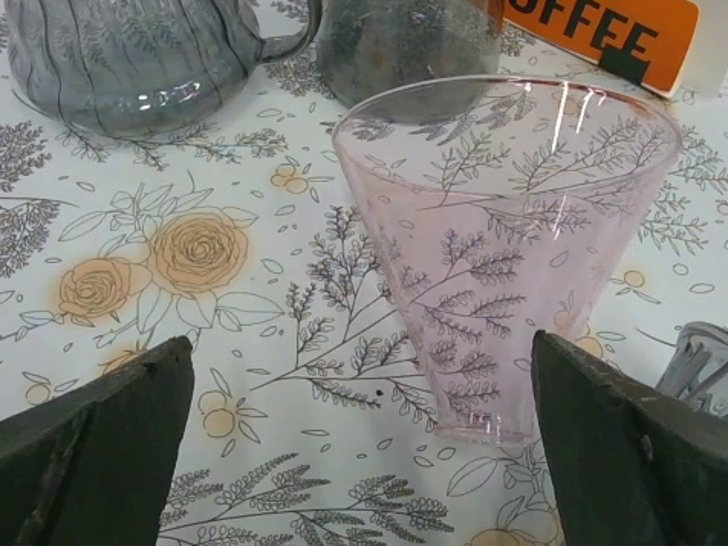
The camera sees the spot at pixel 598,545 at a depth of 0.11m.
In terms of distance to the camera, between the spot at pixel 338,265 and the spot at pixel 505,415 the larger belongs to the spot at pixel 338,265.
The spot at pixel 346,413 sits 0.21m from the camera.
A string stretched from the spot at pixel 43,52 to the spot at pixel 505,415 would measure 0.22m.
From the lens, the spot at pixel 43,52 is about 0.24m away.
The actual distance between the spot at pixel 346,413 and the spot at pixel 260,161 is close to 0.12m.
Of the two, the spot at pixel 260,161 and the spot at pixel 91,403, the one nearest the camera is the spot at pixel 91,403.
